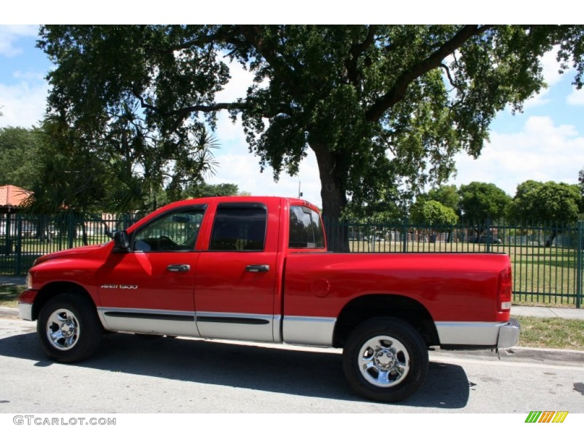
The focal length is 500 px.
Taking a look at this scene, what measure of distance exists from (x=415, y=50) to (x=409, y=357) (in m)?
13.1

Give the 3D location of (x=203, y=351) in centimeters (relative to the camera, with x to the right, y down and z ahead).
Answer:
(-123, 184, 690)

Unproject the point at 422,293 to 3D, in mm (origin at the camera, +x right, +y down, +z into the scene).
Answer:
(1282, 729, 4871)

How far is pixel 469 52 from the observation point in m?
17.0

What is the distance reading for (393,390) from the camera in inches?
194

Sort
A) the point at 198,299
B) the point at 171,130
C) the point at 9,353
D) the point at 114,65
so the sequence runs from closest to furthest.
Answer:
the point at 198,299
the point at 9,353
the point at 114,65
the point at 171,130

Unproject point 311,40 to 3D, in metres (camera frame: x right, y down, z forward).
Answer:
(0.53, -4.78, 13.34)

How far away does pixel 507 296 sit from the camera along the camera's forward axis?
4770 mm

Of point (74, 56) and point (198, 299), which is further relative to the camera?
point (74, 56)

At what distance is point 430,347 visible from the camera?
5.71m

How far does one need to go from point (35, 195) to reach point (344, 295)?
12853 mm

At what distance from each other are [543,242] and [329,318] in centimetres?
909

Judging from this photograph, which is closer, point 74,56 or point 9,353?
point 9,353

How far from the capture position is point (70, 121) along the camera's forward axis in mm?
16141

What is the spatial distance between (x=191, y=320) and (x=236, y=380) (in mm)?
843

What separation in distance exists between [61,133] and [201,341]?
38.1 feet

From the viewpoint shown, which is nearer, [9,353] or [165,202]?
[9,353]

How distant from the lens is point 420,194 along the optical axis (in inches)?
875

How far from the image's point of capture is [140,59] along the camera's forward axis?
15422mm

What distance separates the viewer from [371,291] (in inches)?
196

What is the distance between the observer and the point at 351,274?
5051 millimetres

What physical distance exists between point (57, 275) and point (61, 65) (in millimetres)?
11662

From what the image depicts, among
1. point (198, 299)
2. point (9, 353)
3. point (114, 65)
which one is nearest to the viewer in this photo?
point (198, 299)
